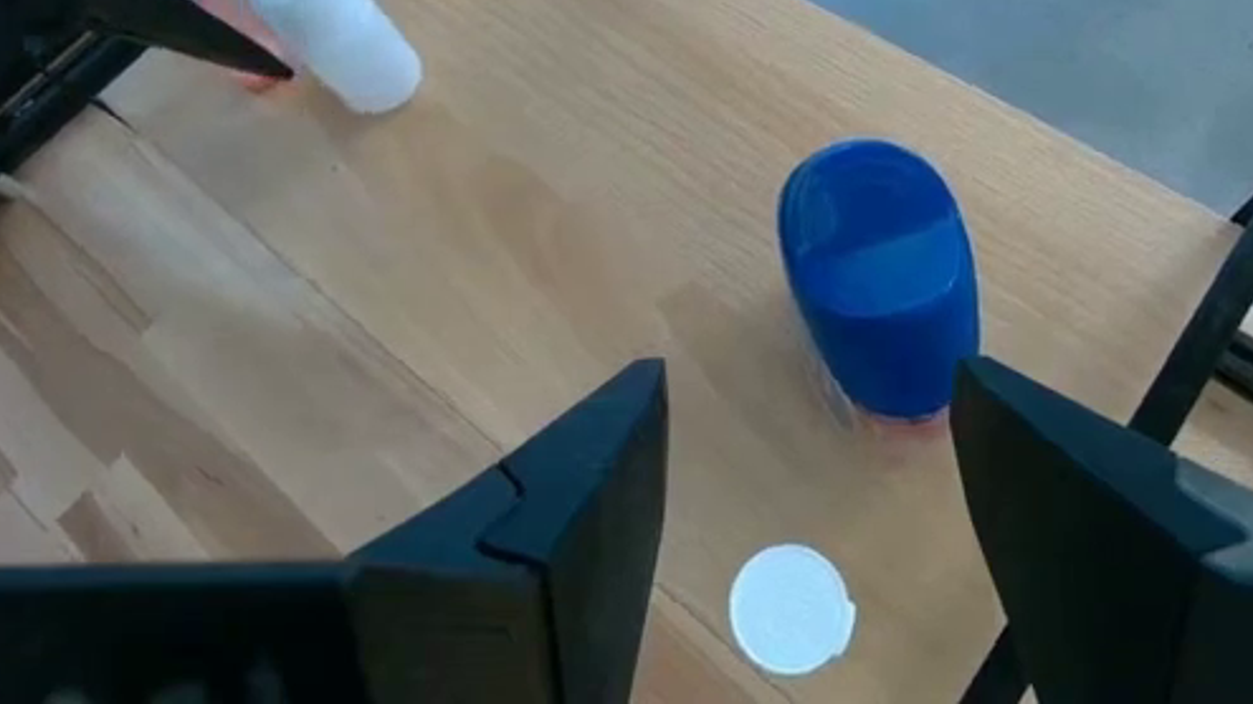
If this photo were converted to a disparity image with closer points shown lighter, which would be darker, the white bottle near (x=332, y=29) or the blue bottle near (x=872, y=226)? the white bottle
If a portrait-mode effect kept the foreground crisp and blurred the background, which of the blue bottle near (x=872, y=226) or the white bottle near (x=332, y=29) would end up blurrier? the white bottle
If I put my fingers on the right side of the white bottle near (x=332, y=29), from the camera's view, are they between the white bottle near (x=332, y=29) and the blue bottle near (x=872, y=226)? yes
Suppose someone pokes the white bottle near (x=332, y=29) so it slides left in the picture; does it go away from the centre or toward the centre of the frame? away from the centre
